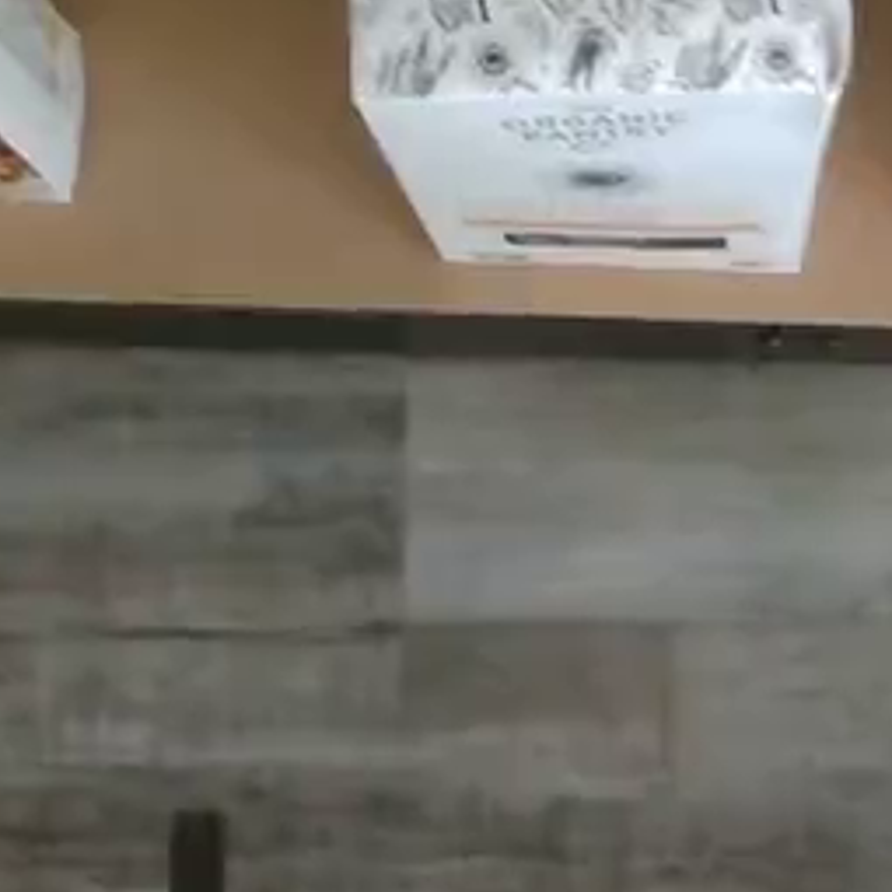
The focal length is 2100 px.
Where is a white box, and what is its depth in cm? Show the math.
Location: (596, 57)
Edge pixels: (354, 57), (847, 69)
Size in the image = sqrt((847 - 354)^2 + (69 - 57)^2) = 493 px
True size ≈ 12.3 cm
Distance = focal length * true size / size in the image = 2100 * 12.3 / 493 = 52.4 cm
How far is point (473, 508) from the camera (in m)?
0.769
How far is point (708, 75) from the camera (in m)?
0.524
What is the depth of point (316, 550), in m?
0.767
